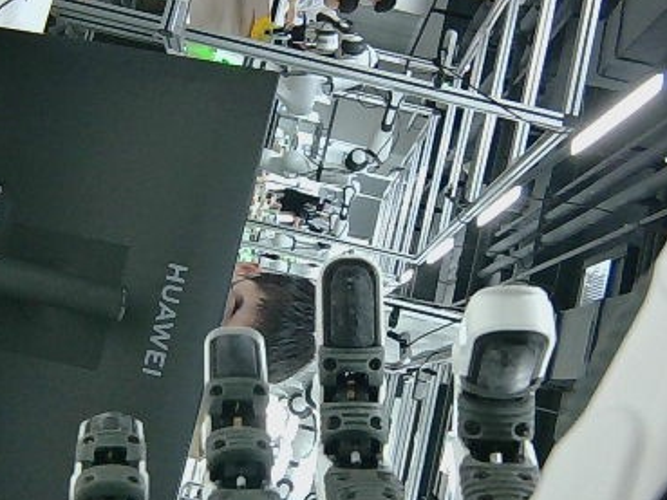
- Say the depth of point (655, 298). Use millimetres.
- ~88 mm.
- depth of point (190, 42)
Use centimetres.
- ~197.2 cm.
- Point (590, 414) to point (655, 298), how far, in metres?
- ~0.014 m.
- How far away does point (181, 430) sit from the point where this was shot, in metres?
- ~0.743 m.
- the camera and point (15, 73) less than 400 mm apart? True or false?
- False.
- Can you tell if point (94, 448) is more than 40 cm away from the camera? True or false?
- False.
